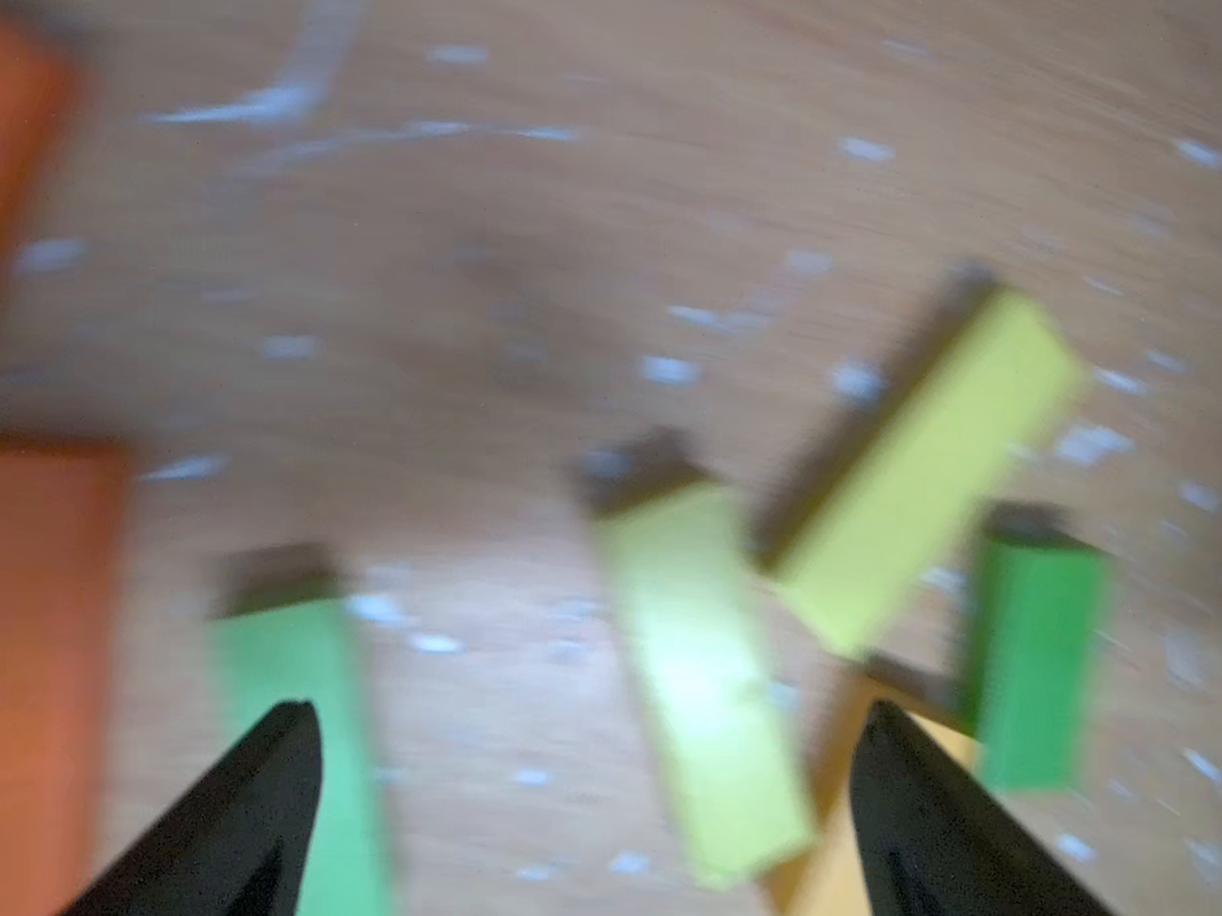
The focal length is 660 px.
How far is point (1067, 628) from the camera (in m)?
0.169
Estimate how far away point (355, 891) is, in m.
0.141
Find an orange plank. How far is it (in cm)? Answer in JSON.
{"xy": [19, 507], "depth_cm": 11.8}
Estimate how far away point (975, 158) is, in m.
0.167
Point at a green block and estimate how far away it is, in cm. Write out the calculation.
Location: (1038, 577)
Edge pixels: (967, 653), (1088, 669)
Size in the image = sqrt((1088 - 967)**2 + (669 - 653)**2) = 122 px
Actual size ~ 3.1 cm
Depth = focal length * actual size / size in the image = 660 * 3.1 / 122 = 16.8 cm
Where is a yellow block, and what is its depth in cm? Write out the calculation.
Location: (899, 503)
Edge pixels: (799, 617), (1051, 324)
Size in the image = sqrt((1051 - 799)**2 + (617 - 324)**2) = 386 px
Actual size ~ 8.9 cm
Depth = focal length * actual size / size in the image = 660 * 8.9 / 386 = 15.2 cm
